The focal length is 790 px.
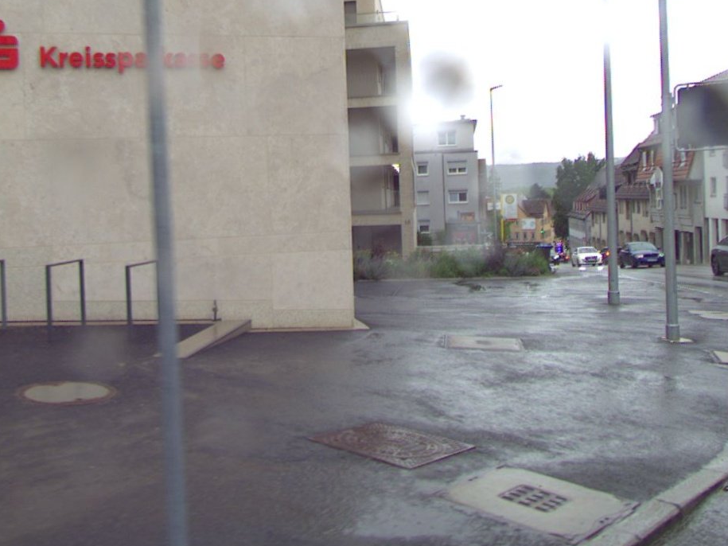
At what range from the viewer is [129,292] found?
8.54 m

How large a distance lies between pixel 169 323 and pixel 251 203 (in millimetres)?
1828

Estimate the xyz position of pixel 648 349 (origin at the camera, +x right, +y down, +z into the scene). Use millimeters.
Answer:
(3233, 817, 9620)

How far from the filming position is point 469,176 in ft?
255

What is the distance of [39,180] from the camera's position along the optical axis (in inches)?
362

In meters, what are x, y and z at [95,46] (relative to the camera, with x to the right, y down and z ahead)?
(-3.32, -2.69, 9.31)

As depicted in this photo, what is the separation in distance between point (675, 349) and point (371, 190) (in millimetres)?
33583

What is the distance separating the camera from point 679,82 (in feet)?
34.3

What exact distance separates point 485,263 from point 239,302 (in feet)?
64.7

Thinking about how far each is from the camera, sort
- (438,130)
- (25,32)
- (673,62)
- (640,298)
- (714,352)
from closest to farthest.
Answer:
1. (25,32)
2. (714,352)
3. (673,62)
4. (640,298)
5. (438,130)

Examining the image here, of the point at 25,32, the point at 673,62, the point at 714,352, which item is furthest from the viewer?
the point at 673,62

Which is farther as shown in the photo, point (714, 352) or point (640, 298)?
point (640, 298)

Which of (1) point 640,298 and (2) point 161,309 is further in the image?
(1) point 640,298

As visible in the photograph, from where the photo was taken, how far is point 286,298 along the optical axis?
1038 centimetres

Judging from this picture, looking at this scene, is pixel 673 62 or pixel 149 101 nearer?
pixel 149 101

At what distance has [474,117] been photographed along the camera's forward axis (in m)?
77.2

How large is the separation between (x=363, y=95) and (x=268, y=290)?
3044 cm

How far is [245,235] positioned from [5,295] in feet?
9.92

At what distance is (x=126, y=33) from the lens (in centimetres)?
939

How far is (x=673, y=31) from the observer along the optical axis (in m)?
10.5

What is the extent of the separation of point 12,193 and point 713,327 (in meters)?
9.57

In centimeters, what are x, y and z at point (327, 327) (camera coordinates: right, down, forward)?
(-51, 68, 1048)

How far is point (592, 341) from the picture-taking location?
10096 millimetres
